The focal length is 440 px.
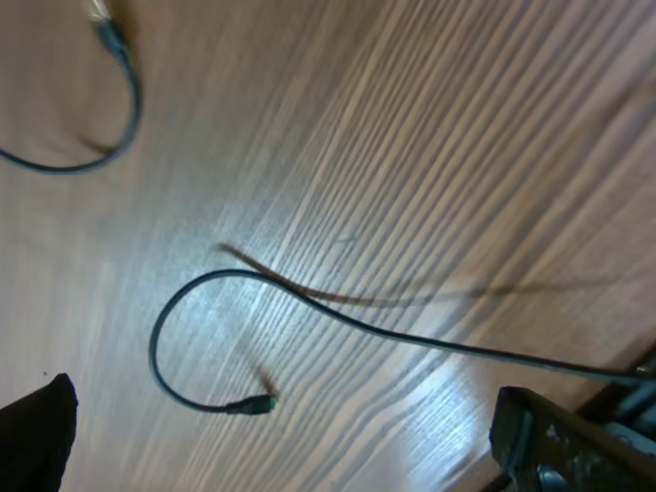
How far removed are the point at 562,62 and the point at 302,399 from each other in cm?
29.4

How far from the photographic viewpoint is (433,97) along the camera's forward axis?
25.1 centimetres

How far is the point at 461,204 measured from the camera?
0.891 ft

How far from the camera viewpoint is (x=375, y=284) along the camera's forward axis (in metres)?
0.308

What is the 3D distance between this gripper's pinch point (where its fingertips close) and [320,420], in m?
0.300

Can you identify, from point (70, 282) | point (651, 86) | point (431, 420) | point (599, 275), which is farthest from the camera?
point (70, 282)

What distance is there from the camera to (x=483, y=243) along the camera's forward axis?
27.8 cm

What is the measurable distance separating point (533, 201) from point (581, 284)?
6.1 cm

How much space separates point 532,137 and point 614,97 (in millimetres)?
39

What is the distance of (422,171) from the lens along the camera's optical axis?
269mm

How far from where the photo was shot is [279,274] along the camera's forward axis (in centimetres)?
32.4

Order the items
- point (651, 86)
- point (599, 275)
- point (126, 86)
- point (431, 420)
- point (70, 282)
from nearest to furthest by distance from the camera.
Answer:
point (651, 86) < point (599, 275) < point (126, 86) < point (431, 420) < point (70, 282)

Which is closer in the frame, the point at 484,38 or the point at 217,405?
the point at 484,38

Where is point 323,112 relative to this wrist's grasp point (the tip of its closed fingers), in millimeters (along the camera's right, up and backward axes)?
(5, 115, -174)

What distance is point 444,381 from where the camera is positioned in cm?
32.7

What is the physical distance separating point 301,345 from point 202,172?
15.0 cm

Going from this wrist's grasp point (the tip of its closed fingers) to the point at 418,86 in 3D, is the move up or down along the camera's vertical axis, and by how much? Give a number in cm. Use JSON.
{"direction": "up", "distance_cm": 12.3}

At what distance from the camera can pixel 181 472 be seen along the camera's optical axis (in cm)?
45.6

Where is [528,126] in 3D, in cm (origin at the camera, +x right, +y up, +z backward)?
(10.7, 6.4, -24.6)

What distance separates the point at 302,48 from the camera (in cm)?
25.6

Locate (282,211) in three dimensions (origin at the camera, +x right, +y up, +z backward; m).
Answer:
(-0.032, 0.024, -0.302)

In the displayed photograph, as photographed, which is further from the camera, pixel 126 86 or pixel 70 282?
pixel 70 282

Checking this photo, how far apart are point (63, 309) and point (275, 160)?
0.269m

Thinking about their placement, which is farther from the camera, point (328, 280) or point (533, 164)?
point (328, 280)

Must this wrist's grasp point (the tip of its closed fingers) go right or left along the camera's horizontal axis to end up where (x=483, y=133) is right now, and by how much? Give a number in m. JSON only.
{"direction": "right", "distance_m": 0.094}

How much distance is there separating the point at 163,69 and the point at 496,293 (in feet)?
0.850

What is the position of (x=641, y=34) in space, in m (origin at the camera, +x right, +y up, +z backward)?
(0.146, 0.099, -0.219)
